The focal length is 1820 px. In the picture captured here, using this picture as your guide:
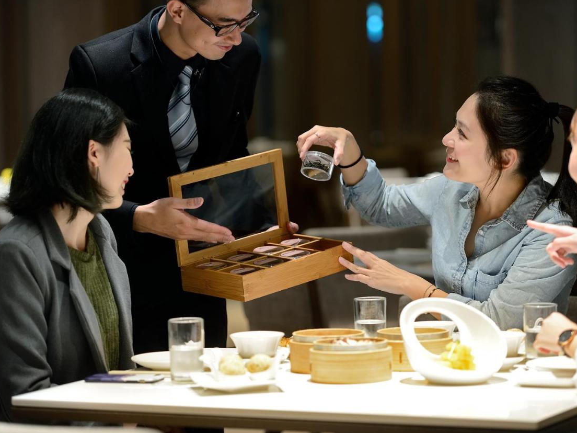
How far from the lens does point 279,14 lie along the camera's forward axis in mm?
19128

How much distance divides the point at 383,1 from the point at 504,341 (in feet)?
49.6

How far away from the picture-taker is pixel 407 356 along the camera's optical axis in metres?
3.91

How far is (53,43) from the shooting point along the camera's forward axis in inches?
670

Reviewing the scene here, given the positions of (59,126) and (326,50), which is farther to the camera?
(326,50)

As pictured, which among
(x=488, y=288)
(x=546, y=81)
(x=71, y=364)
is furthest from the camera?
(x=546, y=81)

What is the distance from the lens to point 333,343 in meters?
4.04

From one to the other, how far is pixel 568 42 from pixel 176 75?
11673mm

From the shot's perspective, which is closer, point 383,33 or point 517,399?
point 517,399

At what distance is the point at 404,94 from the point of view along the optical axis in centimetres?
1913

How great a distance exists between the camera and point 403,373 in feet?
13.5

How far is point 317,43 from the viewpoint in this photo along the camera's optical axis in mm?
19081

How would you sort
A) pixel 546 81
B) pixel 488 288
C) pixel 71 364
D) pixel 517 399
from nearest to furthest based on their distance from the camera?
pixel 517 399 → pixel 71 364 → pixel 488 288 → pixel 546 81

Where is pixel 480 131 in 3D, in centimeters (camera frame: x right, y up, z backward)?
(55, 24, -524)

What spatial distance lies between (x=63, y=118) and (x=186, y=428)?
1475 millimetres

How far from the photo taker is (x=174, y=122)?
217 inches

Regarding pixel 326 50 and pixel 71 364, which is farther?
pixel 326 50

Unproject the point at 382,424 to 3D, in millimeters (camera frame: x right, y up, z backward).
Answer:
(166, -368, -3222)

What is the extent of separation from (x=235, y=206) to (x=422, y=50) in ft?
44.3

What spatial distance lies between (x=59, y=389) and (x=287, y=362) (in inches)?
29.1

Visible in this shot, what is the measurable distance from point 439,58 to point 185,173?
45.2 feet

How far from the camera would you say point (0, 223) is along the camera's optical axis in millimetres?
12841

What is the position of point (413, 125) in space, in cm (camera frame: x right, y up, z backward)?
(132, 96, -1924)
